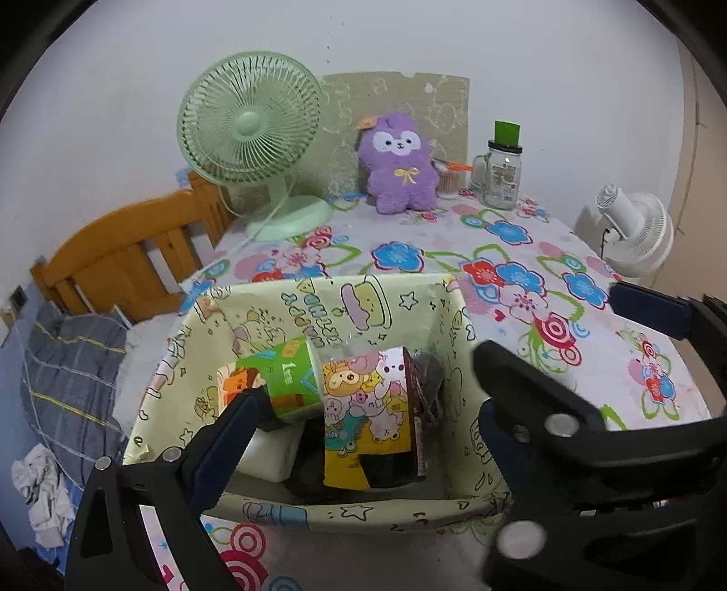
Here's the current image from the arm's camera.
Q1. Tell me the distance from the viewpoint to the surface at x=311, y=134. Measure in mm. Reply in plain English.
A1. The camera sees the surface at x=311, y=134 at a depth of 343 millimetres.

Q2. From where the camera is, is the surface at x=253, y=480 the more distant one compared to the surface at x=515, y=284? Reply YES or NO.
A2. NO

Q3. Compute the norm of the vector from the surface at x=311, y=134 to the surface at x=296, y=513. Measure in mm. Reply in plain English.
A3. In the real scene, the surface at x=311, y=134 and the surface at x=296, y=513 are separated by 434 millimetres, point to point.

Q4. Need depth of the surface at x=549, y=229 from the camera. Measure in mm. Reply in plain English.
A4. The surface at x=549, y=229 lies at roughly 443 millimetres from the camera.

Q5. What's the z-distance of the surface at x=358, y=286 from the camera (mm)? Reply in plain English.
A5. The z-distance from the camera to the surface at x=358, y=286 is 193 millimetres.

